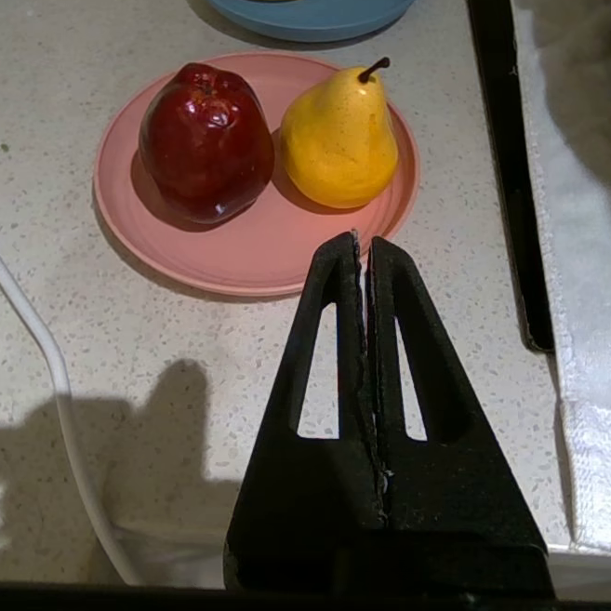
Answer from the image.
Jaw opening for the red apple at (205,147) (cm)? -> About 6.4cm, judging by the image.
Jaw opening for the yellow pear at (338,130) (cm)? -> About 6.1cm, judging by the image.
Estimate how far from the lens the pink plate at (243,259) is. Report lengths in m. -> Depth: 0.333m.
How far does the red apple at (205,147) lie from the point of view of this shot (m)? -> Approximately 0.290m.
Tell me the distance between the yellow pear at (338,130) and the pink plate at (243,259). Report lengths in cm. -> Around 8.6cm.
